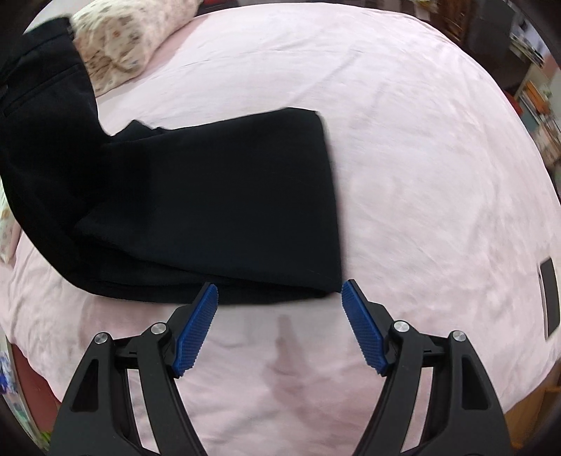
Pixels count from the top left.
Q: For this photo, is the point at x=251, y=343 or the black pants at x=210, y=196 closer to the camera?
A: The point at x=251, y=343
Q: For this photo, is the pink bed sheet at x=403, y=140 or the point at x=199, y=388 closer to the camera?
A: The point at x=199, y=388
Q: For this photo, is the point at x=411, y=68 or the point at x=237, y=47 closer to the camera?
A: The point at x=411, y=68
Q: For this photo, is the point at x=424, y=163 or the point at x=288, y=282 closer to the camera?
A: The point at x=288, y=282
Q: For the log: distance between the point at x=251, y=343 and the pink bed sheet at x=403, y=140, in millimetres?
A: ~286 millimetres
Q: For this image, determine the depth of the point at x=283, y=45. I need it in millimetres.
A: ~352 millimetres
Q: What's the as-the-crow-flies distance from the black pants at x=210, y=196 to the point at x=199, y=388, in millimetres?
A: ~191 millimetres
